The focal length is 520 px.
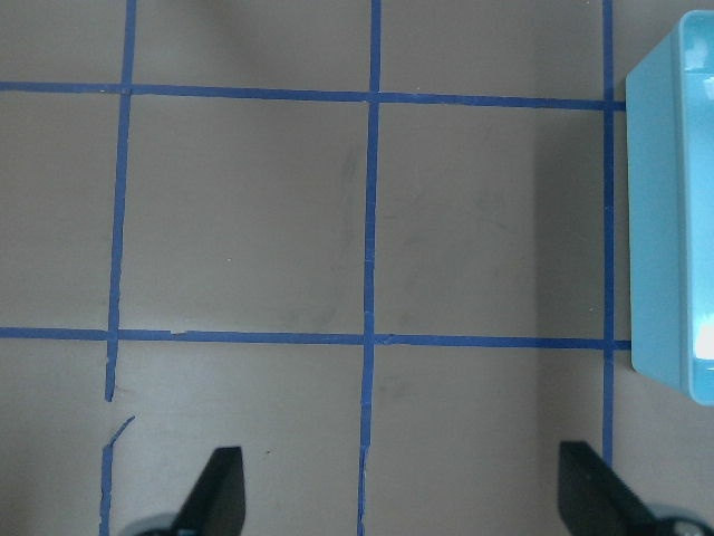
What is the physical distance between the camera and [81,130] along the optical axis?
50.4 cm

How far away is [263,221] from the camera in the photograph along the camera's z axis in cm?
50.7

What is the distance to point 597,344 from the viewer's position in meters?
0.51

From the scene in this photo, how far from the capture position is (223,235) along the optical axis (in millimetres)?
505

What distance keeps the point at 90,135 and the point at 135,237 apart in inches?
4.28

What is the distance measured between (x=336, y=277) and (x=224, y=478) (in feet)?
1.25

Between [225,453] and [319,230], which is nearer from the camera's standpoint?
[225,453]

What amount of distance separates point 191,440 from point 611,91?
540mm

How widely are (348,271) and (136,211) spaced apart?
0.21 meters

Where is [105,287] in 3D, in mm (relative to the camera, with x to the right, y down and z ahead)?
(-245, 19, 500)

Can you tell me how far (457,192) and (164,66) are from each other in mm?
314

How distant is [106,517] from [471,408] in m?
0.36

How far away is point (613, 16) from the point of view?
1.719 feet

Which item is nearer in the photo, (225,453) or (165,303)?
(225,453)

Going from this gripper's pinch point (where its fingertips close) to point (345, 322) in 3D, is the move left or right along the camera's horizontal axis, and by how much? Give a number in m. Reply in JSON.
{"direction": "left", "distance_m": 0.025}

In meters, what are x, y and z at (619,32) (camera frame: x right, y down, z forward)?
(0.264, -0.238, 0.524)

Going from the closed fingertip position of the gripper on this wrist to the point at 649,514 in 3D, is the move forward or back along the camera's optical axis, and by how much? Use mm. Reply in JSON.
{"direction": "back", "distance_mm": 47}

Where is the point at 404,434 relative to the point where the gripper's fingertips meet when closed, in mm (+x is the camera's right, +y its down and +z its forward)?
(32, 104, 343)

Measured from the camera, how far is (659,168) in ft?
1.54

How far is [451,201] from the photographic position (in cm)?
51.3

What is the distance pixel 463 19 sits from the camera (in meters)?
0.52

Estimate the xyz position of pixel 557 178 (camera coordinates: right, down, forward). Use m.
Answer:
(0.197, -0.090, 0.517)

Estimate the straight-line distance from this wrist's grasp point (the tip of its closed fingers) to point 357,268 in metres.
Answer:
0.35

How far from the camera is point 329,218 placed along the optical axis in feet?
1.67

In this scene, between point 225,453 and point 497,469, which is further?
point 497,469
